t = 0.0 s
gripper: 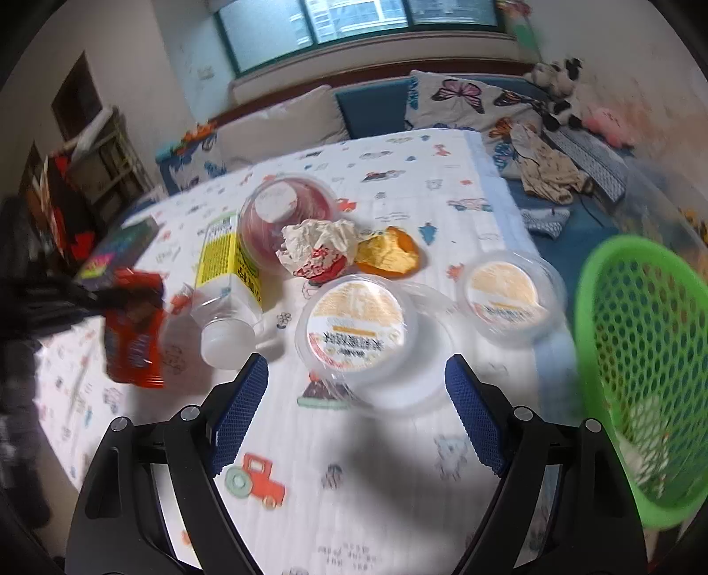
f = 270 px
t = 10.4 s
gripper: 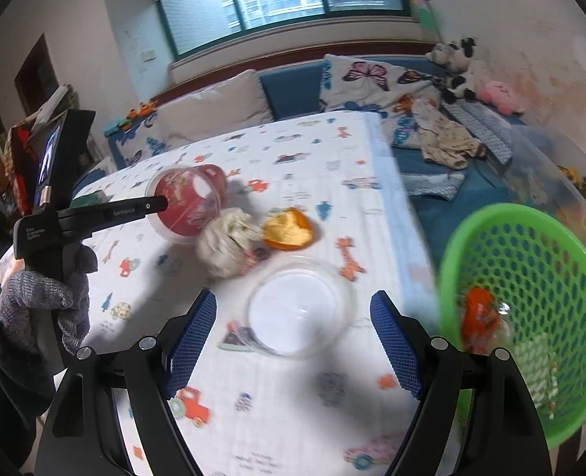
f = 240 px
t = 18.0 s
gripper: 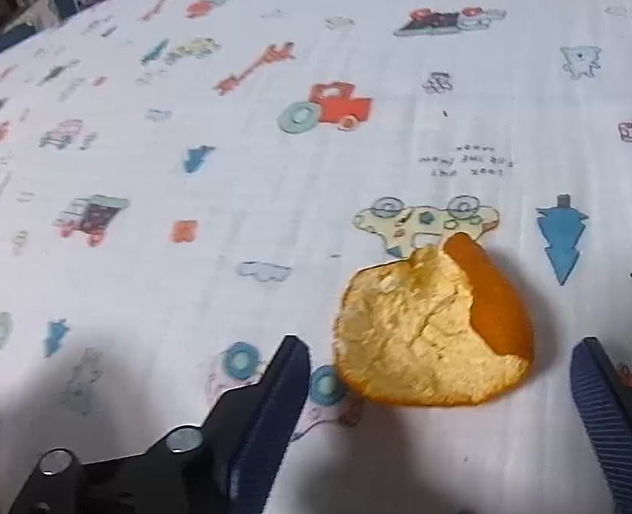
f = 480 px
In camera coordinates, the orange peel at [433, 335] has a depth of 118 millimetres.
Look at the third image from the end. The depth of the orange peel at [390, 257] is 213 millimetres.
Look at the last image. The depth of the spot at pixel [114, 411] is 160 millimetres.
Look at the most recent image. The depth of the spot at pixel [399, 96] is 198 millimetres.
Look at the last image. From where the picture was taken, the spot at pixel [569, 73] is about 174 millimetres away.
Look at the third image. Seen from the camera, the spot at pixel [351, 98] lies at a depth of 208 millimetres.
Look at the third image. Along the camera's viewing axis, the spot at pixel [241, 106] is 235 millimetres out.
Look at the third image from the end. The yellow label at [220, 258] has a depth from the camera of 203 millimetres.
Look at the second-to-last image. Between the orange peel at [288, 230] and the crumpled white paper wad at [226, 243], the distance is 63 millimetres.
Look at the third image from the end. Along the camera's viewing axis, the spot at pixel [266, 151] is 1046 millimetres out.
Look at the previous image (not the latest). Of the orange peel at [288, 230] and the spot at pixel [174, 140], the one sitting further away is the spot at pixel [174, 140].
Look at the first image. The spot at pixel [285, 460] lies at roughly 137 millimetres from the camera.
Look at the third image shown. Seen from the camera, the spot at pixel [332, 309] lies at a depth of 152 millimetres.
